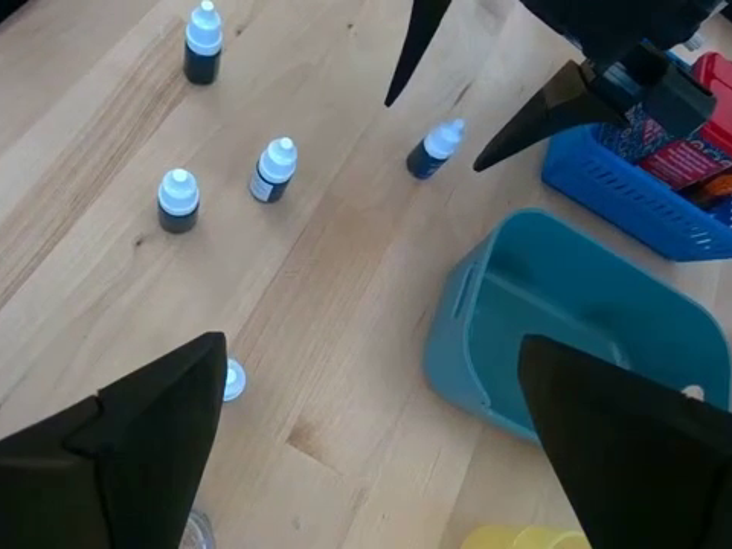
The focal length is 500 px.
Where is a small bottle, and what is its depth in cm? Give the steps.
Pixel: (436, 147)
Opposite edges: (411, 173), (463, 121)
Span in the image = √((463 - 411)² + (173 - 121)²) = 74 px
Real span ≈ 4.4 cm
Distance = focal length · real span / span in the image = 500 · 4.4 / 74 = 29.7 cm
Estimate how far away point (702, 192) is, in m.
0.326
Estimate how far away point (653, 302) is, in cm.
27.4
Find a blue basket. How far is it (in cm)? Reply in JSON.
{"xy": [586, 174], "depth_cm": 30.6}
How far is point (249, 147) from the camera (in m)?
0.277
